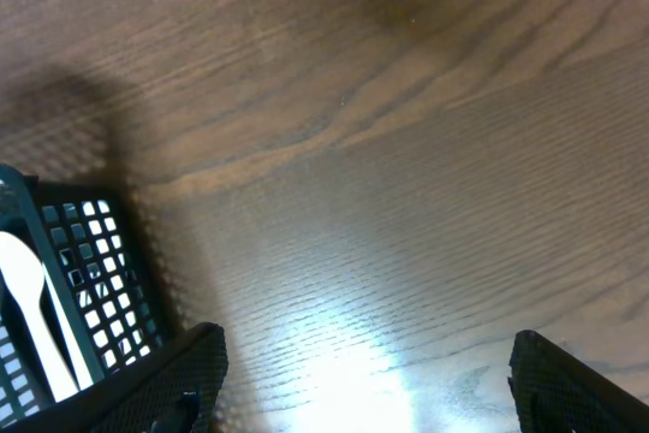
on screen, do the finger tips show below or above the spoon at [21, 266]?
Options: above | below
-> below
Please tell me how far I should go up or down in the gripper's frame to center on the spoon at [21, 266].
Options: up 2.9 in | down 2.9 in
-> down 2.9 in
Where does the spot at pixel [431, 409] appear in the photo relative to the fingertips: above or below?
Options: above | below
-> below
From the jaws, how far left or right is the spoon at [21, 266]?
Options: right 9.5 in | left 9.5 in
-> left 9.5 in
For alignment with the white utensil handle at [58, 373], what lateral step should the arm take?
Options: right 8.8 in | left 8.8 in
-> left 8.8 in
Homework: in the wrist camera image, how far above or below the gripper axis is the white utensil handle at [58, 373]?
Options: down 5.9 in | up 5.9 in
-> down 5.9 in
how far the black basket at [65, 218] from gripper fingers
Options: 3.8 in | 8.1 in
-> 8.1 in
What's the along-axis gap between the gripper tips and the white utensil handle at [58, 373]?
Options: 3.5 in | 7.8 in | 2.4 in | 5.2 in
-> 5.2 in
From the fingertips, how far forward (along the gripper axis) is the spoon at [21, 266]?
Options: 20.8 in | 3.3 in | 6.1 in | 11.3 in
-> 6.1 in
